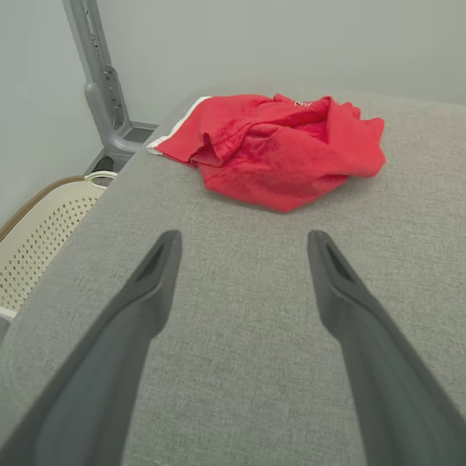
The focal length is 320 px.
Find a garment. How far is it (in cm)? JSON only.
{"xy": [275, 149], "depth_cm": 25.0}
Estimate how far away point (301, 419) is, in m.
0.185
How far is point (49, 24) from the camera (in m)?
0.592
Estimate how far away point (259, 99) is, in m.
0.357
